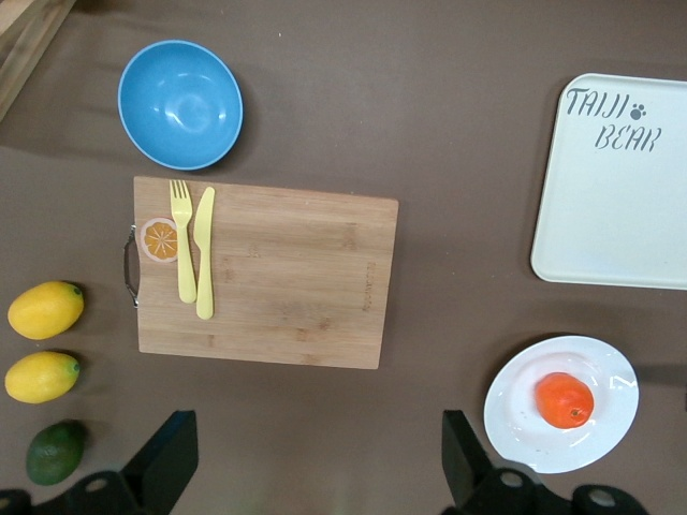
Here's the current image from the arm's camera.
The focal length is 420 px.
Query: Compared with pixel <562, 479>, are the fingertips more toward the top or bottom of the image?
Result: top
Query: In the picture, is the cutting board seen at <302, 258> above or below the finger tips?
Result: above
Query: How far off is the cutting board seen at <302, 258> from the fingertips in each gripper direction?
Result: 0.048 meters to the left; 0.035 meters up; 0.377 meters forward
